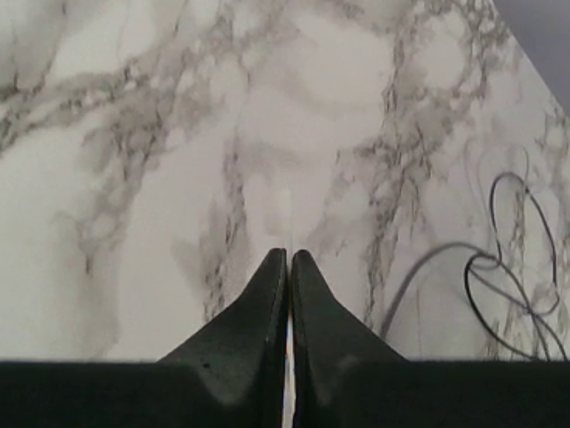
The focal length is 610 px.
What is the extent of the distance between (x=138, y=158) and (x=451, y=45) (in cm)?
31.6

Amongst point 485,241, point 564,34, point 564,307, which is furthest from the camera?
point 564,34

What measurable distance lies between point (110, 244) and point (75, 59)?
7.6cm

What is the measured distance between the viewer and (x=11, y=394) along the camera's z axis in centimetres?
3.4

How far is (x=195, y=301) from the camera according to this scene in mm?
249

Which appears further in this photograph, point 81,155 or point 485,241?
point 485,241

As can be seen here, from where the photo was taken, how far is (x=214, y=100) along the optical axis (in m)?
0.286

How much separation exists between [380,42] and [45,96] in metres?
0.243

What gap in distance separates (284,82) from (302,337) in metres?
0.248

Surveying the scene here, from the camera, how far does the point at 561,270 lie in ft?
1.621

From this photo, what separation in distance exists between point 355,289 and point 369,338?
0.228 metres

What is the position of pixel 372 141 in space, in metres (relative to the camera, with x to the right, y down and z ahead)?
(0.053, -0.044, 0.364)

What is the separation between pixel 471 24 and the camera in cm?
51.1

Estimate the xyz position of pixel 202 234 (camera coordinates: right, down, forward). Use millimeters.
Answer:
(-35, 9, 261)

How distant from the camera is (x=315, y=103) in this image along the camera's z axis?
0.337 m

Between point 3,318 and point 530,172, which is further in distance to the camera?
point 530,172

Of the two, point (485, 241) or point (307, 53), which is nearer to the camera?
point (307, 53)

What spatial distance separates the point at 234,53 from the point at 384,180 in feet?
0.391

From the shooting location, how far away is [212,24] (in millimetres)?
299

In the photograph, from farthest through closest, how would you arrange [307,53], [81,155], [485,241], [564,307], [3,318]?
[564,307], [485,241], [307,53], [81,155], [3,318]

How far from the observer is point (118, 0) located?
0.263 metres

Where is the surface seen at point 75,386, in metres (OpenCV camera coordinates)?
(-0.011, 0.009, 0.034)

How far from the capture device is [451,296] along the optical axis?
37.5 cm
